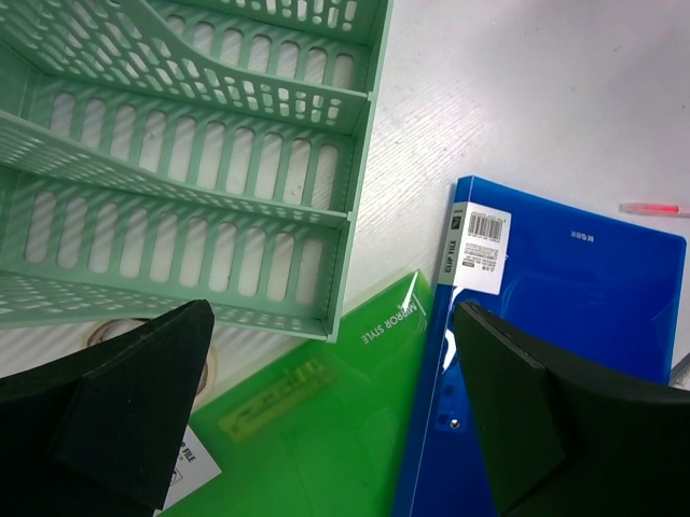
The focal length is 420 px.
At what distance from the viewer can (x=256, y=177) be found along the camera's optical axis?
0.347 m

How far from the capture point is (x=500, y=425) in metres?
0.106

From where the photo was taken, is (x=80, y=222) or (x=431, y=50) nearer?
(x=80, y=222)

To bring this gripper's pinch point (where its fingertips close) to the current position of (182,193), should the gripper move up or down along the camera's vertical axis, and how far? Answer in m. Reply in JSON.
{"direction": "up", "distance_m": 0.065}

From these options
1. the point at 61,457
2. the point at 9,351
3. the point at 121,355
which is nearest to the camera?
the point at 61,457

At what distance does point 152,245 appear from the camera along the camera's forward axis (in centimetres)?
33.6

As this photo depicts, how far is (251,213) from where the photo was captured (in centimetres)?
34.2

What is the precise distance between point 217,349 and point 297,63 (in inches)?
9.71

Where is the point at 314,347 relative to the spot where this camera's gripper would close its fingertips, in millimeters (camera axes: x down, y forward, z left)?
(52, 197, 22)

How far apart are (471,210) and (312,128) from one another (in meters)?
0.148

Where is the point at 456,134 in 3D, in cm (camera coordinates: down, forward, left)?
(-11.4, 37.0, -9.6)

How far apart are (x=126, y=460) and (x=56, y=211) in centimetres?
30.6

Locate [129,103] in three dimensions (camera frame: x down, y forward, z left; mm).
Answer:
(-128, 333, 174)

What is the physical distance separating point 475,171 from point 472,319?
272 mm

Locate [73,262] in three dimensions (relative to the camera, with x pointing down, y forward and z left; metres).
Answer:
(-0.001, 0.328, 0.215)

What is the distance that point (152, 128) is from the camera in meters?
0.336

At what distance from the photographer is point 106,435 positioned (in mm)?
85

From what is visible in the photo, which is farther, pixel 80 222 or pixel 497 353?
pixel 80 222

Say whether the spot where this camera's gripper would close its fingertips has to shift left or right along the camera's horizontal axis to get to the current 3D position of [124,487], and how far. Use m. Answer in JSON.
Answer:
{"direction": "left", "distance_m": 0.044}

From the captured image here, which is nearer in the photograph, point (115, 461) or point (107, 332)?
point (115, 461)

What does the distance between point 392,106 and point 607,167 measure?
21.0 centimetres

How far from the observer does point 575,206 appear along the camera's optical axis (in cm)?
38.4

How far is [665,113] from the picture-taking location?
1.300 feet

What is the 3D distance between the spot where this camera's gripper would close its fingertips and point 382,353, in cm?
21.4

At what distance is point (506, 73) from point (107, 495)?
41.1 cm

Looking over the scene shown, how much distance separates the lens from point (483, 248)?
34.8 cm

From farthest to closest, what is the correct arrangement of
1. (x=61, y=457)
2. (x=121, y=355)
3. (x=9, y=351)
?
(x=9, y=351) → (x=121, y=355) → (x=61, y=457)
